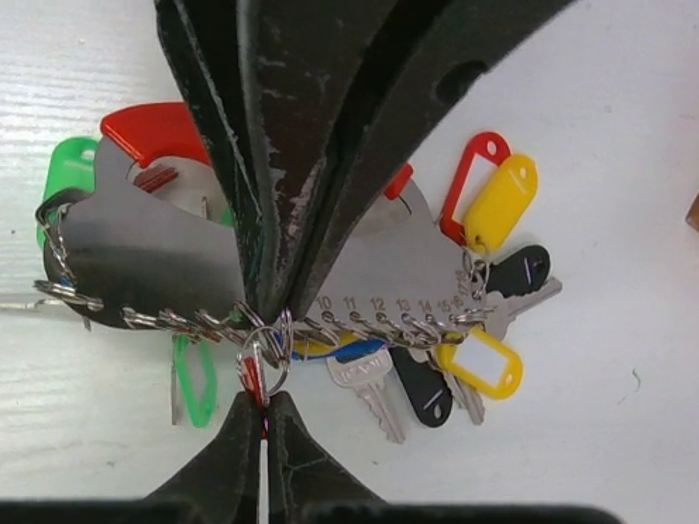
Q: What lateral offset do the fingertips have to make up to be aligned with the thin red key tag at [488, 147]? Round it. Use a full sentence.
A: The sideways correction needed to align the end effector with the thin red key tag at [488, 147] is 9 centimeters to the right.
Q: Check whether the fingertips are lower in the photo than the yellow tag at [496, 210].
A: Yes.
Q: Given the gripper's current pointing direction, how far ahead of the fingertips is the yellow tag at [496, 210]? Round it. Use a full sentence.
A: Projected onto the approach axis, the distance from the fingertips to the yellow tag at [496, 210] comes to 10 centimeters.
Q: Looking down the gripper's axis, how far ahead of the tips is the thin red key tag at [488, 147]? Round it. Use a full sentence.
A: The gripper's remaining advance to be level with the thin red key tag at [488, 147] is 12 centimeters.
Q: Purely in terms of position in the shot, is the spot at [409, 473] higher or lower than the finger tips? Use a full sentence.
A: In the shot, the spot at [409, 473] appears lower than the finger tips.
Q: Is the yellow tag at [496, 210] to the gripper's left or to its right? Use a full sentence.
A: To grasp the yellow tag at [496, 210], the jaws have to slide right.
